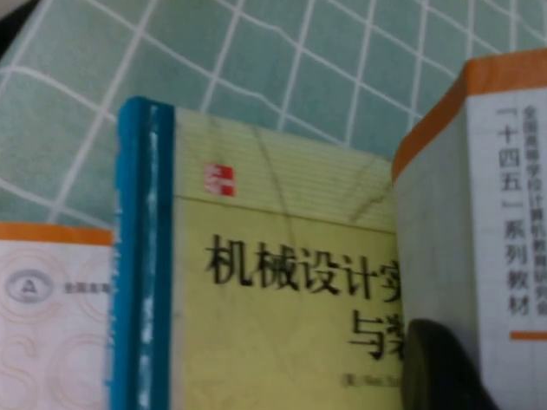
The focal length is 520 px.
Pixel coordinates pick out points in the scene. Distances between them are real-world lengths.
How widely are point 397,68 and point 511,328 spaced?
28.0 cm

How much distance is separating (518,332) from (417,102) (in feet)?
0.893

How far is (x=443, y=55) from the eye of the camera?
378mm

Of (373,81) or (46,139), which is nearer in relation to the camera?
(46,139)

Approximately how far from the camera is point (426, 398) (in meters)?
0.083

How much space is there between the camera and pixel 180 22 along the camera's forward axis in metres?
0.277

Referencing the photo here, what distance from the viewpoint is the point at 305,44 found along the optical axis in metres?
0.317

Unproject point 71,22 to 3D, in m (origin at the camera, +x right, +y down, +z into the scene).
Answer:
(-0.094, -0.085, 0.246)

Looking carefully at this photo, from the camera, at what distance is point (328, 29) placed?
0.331 m

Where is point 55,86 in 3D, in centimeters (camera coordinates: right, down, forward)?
(-9.5, -5.2, 23.1)

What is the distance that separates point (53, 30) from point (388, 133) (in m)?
0.194

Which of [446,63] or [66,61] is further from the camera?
[446,63]

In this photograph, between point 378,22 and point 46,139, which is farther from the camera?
point 378,22

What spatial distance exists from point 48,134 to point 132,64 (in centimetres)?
5.6

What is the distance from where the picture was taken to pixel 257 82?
0.288 meters

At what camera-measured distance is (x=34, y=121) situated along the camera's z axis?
0.221 metres

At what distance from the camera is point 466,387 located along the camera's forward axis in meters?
0.085

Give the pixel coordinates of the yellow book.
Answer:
[283,283]
